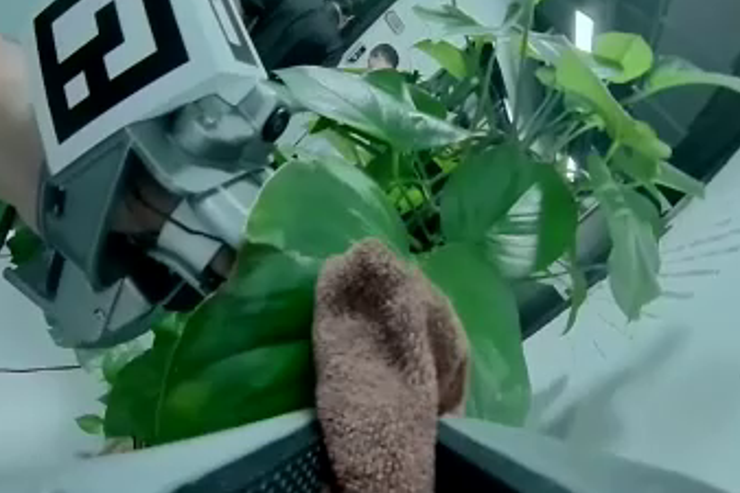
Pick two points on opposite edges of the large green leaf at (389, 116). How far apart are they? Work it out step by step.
True size ≈ 14.2 cm
Edge pixels: (281, 72), (452, 142)
Size in pixels = √((452 - 281)² + (142 - 72)²) = 185 px
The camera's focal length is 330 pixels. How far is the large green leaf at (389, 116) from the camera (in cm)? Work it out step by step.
Depth = focal length · true size / size in pixels = 330 · 14.2 / 185 = 25.3 cm
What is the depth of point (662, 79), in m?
0.242
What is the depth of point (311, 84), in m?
0.227
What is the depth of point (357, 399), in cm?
8.5
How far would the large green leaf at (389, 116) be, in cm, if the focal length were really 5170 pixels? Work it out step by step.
Depth = focal length · true size / size in pixels = 5170 · 14.2 / 185 = 396.8 cm
